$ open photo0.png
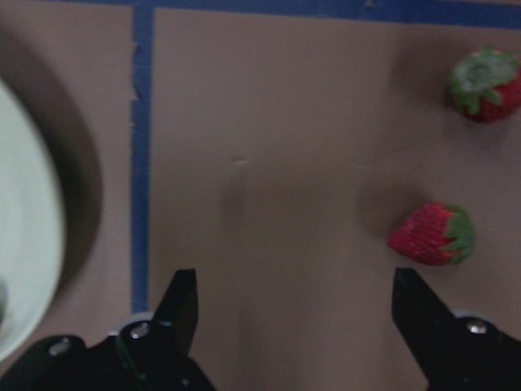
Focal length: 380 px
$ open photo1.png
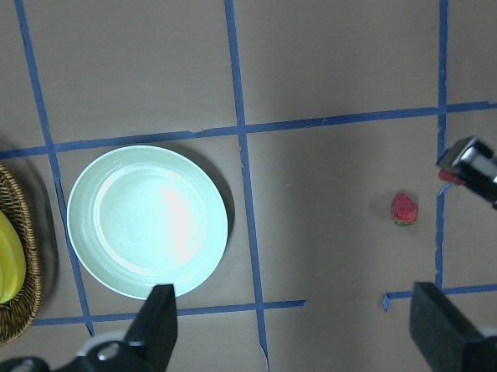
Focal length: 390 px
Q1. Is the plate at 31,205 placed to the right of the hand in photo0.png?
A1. no

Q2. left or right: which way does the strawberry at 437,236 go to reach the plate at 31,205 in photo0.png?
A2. left

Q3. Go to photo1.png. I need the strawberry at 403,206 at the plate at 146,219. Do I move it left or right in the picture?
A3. left

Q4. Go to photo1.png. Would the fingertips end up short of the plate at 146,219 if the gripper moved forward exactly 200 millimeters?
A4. yes

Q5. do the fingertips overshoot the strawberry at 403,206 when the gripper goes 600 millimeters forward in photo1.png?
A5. yes

